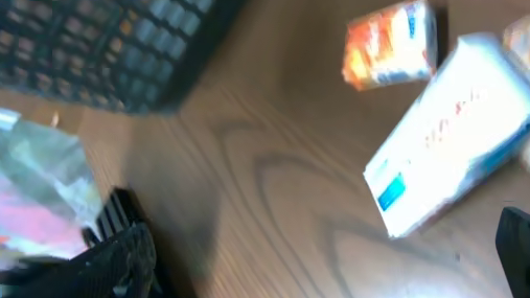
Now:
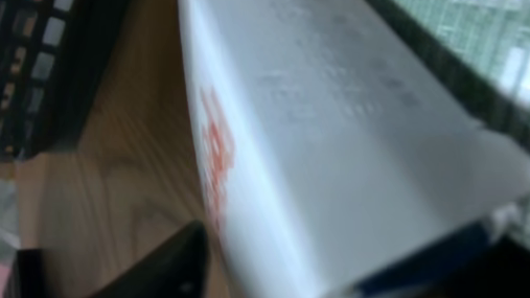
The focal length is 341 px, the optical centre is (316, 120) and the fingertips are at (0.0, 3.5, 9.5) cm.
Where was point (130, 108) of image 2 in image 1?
[247, 87]
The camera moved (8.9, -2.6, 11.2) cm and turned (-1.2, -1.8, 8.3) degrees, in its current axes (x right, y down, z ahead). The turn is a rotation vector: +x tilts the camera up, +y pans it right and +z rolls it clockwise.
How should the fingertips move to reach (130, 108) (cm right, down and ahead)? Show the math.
In image 1: (247, 87)
Lens distortion: small
Without the rotation = (247, 87) rotated by (1.2, 1.8, -8.3) degrees = (253, 90)
Shift in x = 253 − 130 = 123 px
Pixels from centre = 253 − 316 = -63 px
Depth = (focal length × move right − pixels from centre × move ahead) / shift = (341 × 8.9 − (-63) × 11.2) / 123 = (3034.9 − (-705.6)) / 123 = 3740.5 / 123 = 30.4 cm
Right of the camera ≈ -16.8 cm
Down from the camera ≈ -1.1 cm
From the fingertips = (right, down, depth) − fingertips = (-16.8, -1.1, 30.4) − (0.0, 3.5, 9.5) = (-16.8, -4.6, 20.9) cm
Between the fingers? no
